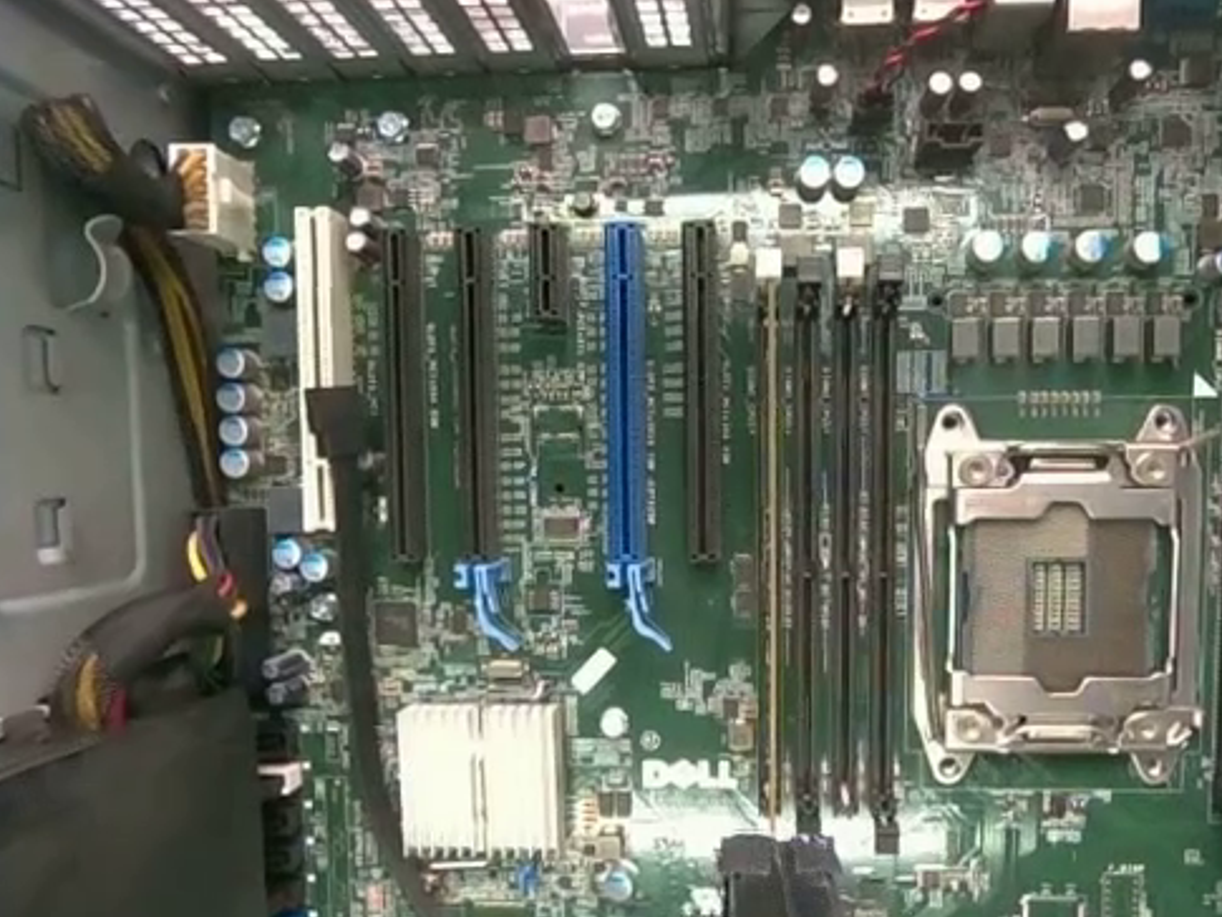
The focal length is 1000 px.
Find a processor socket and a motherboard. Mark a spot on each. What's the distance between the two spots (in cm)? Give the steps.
Processor socket: at (1059, 547), depth ≈ 26.5 cm
Motherboard: at (802, 376), depth ≈ 26.6 cm
Difference in the image plane ≈ 8.3 cm
Depth difference = 26.6 - 26.5 = 0.1 cm
Distance = √(difference in the image plane² + depth difference²) = √(8.3² + 0.1²) = 8.3 cm
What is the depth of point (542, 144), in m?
0.268
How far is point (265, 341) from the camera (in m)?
0.271
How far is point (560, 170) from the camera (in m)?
0.269
